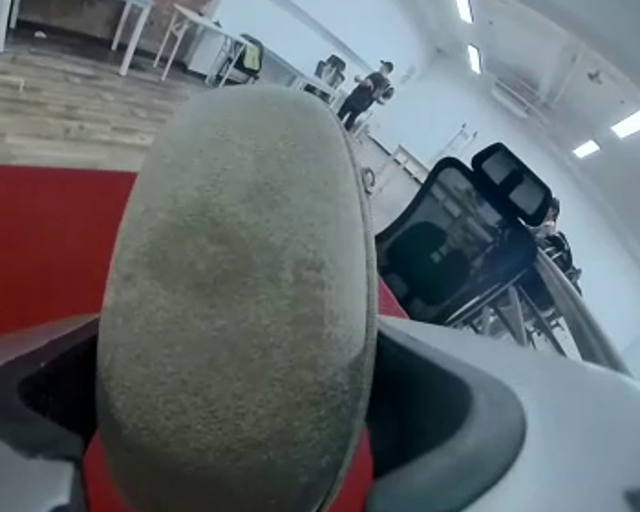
> When you look at this picture and think about how far things are from the camera, which would you say is nearer, point (434,152) or point (183,83)?
A) point (183,83)
B) point (434,152)
A) point (183,83)
> Tell me the distance between the camera and point (61,0).
A) 1.58 m
B) 1.12 m
B) 1.12 m
> Has point (467,61) got more than 10 m of space between it and the camera?
A) Yes
B) No
B) No
> Measure how far point (61,0) and point (467,61) are from each other.
A) 13.20 m
B) 2.94 m
C) 8.00 m
D) 4.85 m
C) 8.00 m
> Tell me the distance between the camera and point (395,202).
A) 2.64 m
B) 4.88 m
B) 4.88 m
> how far between point (434,152) and point (6,97)
A) 7.82 m
B) 33.09 m
C) 68.07 m
D) 16.08 m
A) 7.82 m
